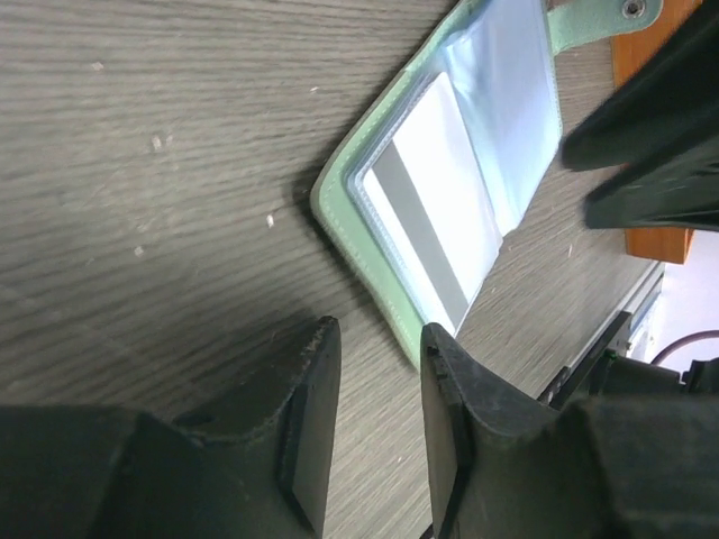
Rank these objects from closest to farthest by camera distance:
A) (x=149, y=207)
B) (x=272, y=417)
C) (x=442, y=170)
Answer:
(x=272, y=417), (x=149, y=207), (x=442, y=170)

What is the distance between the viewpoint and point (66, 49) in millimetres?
87

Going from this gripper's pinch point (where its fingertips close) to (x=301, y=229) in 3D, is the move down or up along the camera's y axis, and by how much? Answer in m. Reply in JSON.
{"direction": "up", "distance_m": 0.030}

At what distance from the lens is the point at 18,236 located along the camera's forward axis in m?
0.09

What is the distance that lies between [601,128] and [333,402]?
130 millimetres

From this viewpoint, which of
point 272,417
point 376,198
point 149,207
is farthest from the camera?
point 376,198

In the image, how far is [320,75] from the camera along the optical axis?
0.428ft

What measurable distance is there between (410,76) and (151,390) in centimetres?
11.7

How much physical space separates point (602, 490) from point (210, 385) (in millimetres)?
107

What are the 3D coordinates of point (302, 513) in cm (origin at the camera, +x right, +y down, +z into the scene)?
(-1.0, 4.3, 8.6)

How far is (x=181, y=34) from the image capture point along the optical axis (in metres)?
0.10

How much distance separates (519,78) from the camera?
19.9 centimetres

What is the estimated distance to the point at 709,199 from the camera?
14.7 centimetres

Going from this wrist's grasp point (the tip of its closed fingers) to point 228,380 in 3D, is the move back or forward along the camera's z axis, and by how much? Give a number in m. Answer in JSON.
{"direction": "back", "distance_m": 0.021}

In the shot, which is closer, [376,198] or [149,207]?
[149,207]

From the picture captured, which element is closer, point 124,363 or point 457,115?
point 124,363

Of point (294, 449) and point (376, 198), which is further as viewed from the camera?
point (376, 198)

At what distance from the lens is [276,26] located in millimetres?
118

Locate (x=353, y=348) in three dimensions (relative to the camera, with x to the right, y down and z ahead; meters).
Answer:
(-0.002, 0.027, 0.164)

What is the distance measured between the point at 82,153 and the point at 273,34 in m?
0.05

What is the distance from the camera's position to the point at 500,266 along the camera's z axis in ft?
0.79

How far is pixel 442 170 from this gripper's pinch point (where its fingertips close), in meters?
0.06

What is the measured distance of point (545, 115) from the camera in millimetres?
223

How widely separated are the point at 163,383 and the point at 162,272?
26 millimetres

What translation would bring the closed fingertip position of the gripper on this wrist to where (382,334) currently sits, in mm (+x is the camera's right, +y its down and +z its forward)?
(3, 4, 25)

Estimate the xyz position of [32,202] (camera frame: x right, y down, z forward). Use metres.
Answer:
(-0.057, -0.012, 0.088)

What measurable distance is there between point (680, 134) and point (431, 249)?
83 mm
